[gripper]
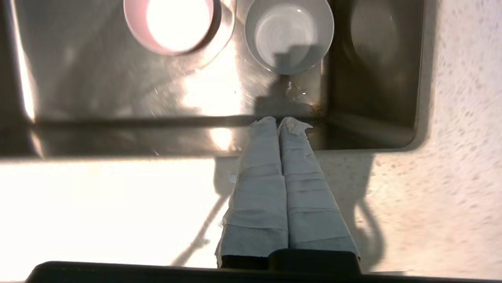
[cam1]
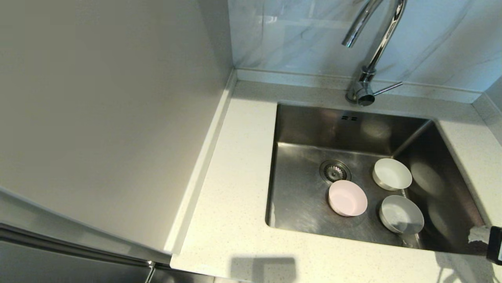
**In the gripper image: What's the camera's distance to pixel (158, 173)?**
0.192m

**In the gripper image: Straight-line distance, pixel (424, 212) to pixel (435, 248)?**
0.031m

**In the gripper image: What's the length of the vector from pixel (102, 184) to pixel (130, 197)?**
0.024m

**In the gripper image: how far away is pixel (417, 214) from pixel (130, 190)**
0.226m

